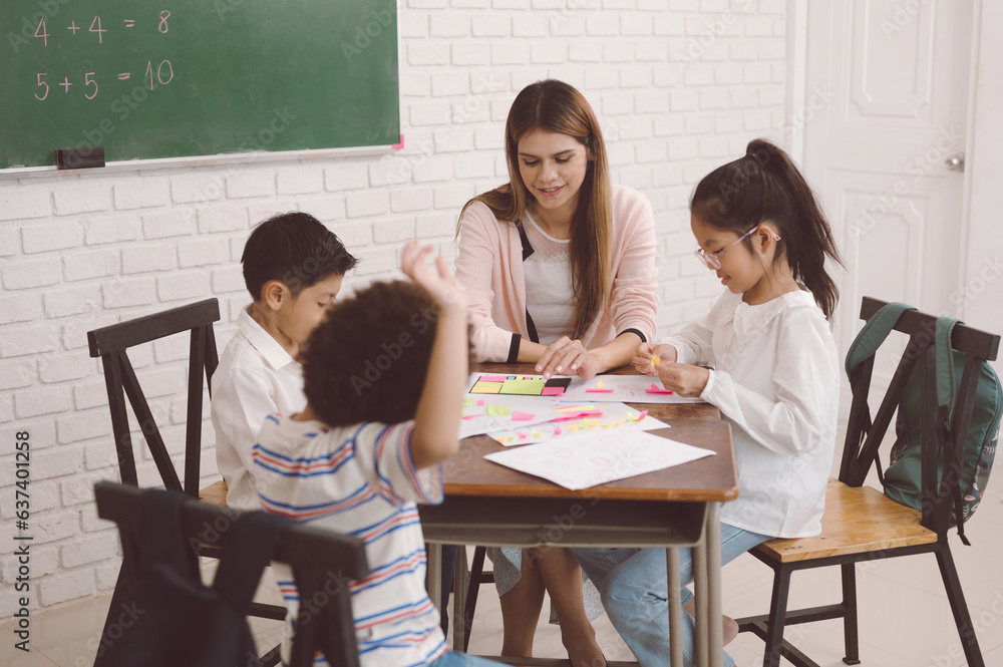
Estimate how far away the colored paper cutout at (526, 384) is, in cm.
193.8
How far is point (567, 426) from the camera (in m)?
1.668
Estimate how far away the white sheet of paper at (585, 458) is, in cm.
151.4
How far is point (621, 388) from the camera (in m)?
1.898
